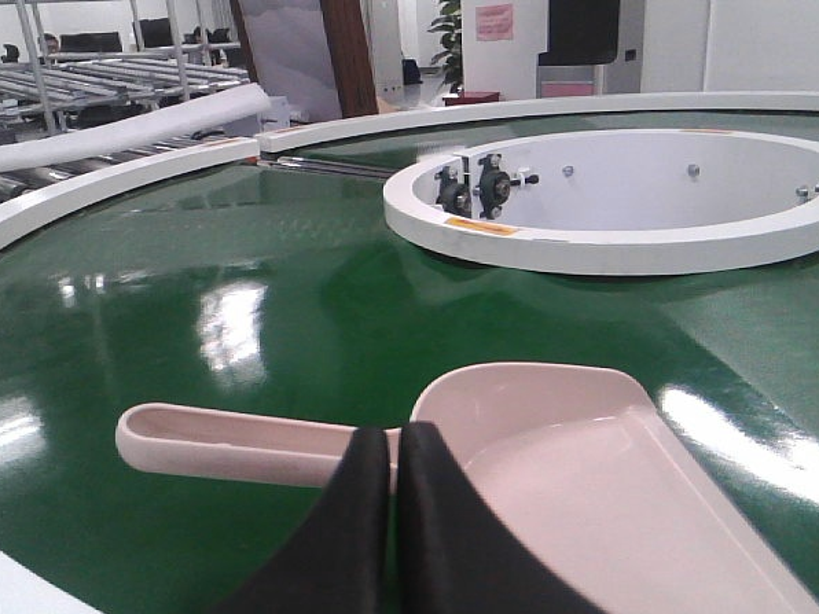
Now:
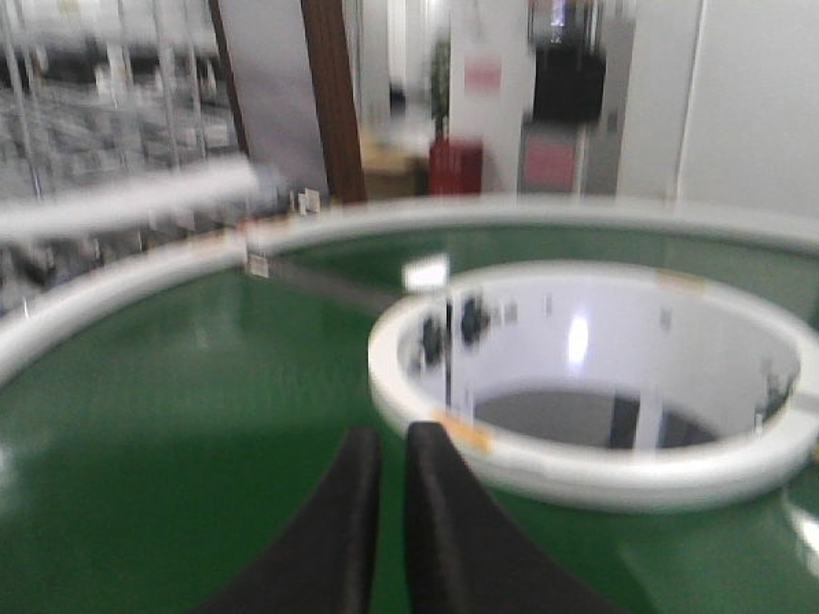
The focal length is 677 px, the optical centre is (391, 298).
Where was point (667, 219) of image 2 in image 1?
[691, 96]
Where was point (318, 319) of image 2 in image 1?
[332, 186]
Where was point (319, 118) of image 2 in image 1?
[327, 35]
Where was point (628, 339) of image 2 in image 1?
[655, 193]
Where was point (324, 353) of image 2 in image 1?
[339, 205]
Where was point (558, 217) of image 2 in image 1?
[577, 106]
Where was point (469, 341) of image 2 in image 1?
[488, 203]
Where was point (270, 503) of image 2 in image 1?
[286, 298]
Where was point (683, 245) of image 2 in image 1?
[709, 115]
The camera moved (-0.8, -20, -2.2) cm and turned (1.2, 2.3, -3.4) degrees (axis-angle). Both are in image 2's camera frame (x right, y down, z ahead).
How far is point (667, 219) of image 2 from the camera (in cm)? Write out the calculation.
Match in image 1: (691, 96)
Lens distortion: small
Corrected for the turn = (691, 96) rotated by (-1.2, -2.3, 3.4) degrees = (668, 132)
Disparity in y = 132 − 219 = -87 px
Pixels from centre = 132 − 298 = -166 px
Depth = (focal length × move down − pixels from centre × move ahead) / disparity = (677 × (-20) − (-166) × (-2.2)) / (-87) = (-13540 − 365.2) / (-87) = -13905.2 / (-87) = 159.8 cm
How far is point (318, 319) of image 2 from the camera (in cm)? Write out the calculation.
Match in image 1: (332, 186)
Lens distortion: small
Corrected for the turn = (332, 186) rotated by (-1.2, -2.3, 3.4) degrees = (311, 196)
Disparity in y = 196 − 319 = -123 px
Pixels from centre = 196 − 298 = -102 px
Depth = (focal length × move down − pixels from centre × move ahead) / disparity = (677 × (-20) − (-102) × (-2.2)) / (-123) = (-13540 − 224.4) / (-123) = -13764.4 / (-123) = 111.9 cm
